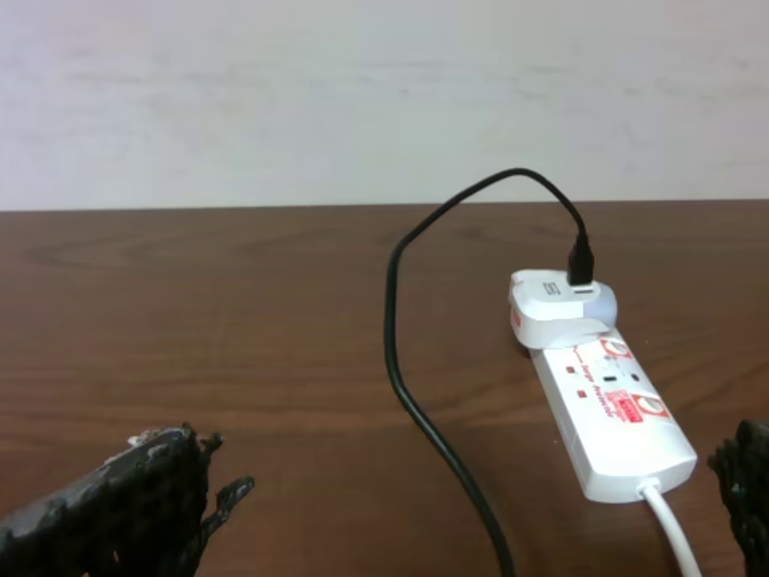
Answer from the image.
From the fingertips, the distance to the white adapter at (559,310) comes to 257 mm.
